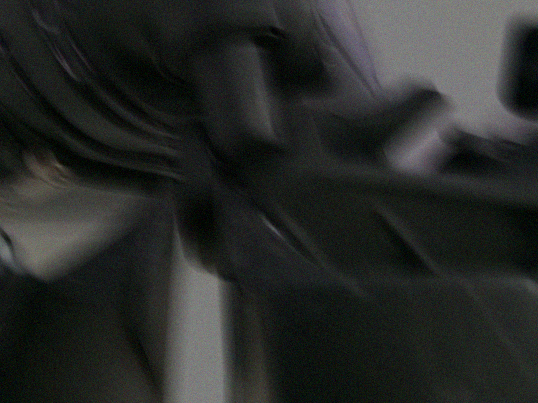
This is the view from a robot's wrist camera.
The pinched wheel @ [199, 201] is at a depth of 0.128 m.
